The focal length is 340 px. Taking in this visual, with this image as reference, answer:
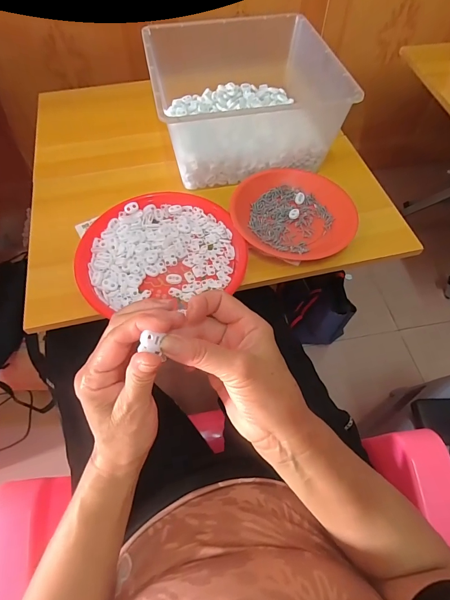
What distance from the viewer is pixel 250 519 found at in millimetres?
327

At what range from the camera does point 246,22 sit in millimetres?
604

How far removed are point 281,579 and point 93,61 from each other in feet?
3.418

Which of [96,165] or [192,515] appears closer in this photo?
[192,515]

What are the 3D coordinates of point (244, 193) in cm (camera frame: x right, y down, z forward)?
(3.1, -17.1, 54.0)

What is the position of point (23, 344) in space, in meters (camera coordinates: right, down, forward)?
(-0.431, 0.095, 0.722)

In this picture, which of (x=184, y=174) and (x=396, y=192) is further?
(x=396, y=192)

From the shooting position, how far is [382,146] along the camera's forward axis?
125.2cm

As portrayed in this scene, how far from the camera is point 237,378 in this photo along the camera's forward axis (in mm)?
236

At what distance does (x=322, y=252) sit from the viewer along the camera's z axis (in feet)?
1.642

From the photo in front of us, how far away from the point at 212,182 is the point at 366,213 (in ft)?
0.857

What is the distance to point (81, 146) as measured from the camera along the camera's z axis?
2.130 feet

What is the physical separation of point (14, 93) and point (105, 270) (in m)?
1.146

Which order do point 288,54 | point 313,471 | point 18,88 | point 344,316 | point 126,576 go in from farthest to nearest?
1. point 18,88
2. point 344,316
3. point 288,54
4. point 126,576
5. point 313,471

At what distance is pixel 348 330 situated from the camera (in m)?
1.025

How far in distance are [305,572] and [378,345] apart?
813mm

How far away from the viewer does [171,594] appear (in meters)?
0.266

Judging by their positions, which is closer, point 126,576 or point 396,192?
point 126,576

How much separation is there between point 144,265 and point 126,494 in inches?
11.80

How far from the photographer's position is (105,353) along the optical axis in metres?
0.244

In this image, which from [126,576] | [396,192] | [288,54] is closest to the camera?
[126,576]

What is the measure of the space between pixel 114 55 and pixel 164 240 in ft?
2.043

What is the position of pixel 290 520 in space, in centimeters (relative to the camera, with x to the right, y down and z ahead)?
(6.5, 21.8, 33.4)
